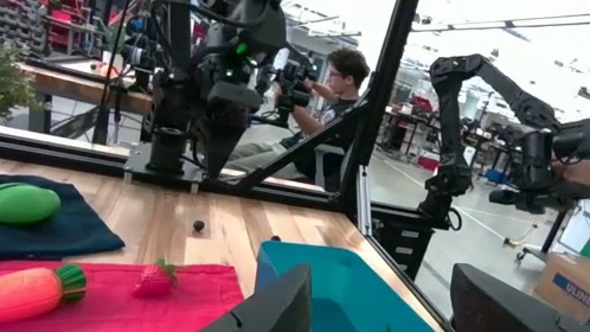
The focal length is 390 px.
Which direction, up or down in its own view, must the hand go to point right at the strawberry? Down
how far do the fingers have to go forward to get to the strawberry Roughly 24.3 centimeters
Is the red cloth seen at x=116, y=326 inside 20 centimeters of the manipulator's finger tips? (Y/N) N
Robot, is the carrot seen at x=26, y=292 under 77 centimeters from your finger tips? (Y/N) Y
